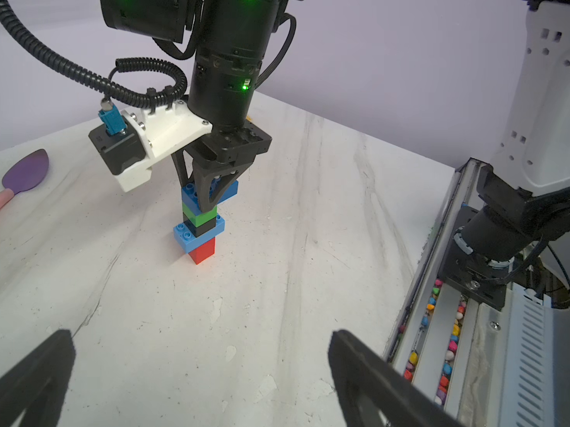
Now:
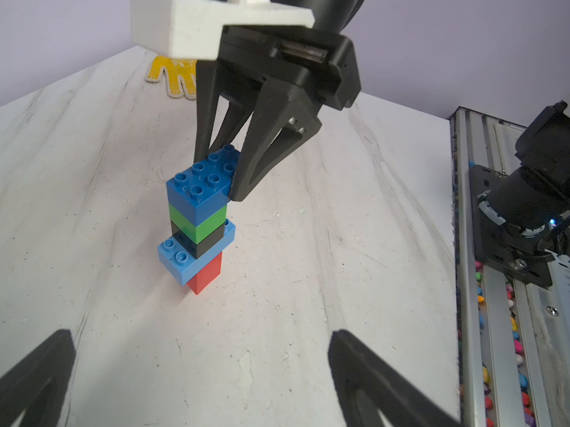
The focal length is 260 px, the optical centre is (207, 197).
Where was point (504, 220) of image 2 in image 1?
[471, 250]
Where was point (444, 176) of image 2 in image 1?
[432, 211]
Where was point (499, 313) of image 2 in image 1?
[443, 319]
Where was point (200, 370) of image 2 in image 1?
[185, 301]
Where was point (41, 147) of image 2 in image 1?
hidden
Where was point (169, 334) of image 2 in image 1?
[169, 276]
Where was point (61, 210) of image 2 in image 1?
[113, 191]
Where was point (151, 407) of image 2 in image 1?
[148, 313]
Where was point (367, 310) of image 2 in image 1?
[322, 292]
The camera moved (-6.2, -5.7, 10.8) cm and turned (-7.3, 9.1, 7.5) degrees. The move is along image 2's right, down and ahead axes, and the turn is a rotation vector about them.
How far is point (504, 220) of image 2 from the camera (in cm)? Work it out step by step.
In image 1: (471, 250)
Lens distortion: small
With the camera's turn undone = (471, 250) rotated by (7.3, -9.1, -7.5) degrees = (398, 184)
Parallax in x = 398 - 504 = -106 px
Pixels from centre = 398 - 207 = 191 px
Depth = (focal length · move right - pixels from centre · move ahead) / parallax = (260 · (-6.2) - 191 · 10.8) / (-106) = (-1612 - 2062.8) / (-106) = -3674.8 / (-106) = 34.7 cm
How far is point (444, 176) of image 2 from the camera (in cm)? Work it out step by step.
In image 1: (432, 211)
Lens distortion: small
With the camera's turn undone = (432, 211) rotated by (7.3, -9.1, -7.5) degrees = (367, 154)
Parallax in x = 367 - 444 = -77 px
Pixels from centre = 367 - 207 = 160 px
Depth = (focal length · move right - pixels from centre · move ahead) / parallax = (260 · (-6.2) - 160 · 10.8) / (-77) = (-1612 - 1728) / (-77) = -3340 / (-77) = 43.4 cm
